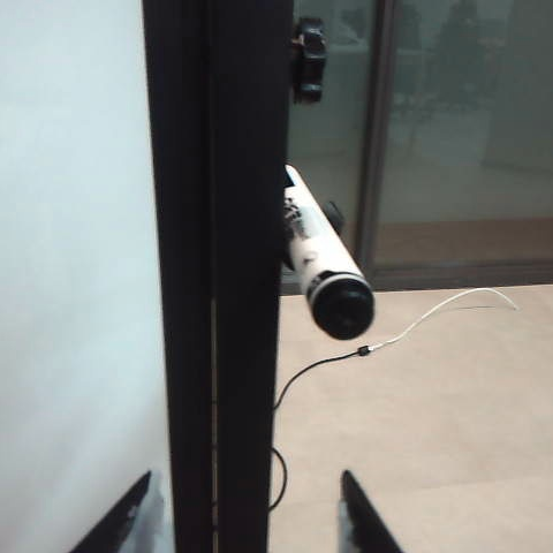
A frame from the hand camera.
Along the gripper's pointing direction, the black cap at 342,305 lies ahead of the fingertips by 3.7 centimetres.
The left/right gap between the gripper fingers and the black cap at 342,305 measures 1.8 centimetres right.
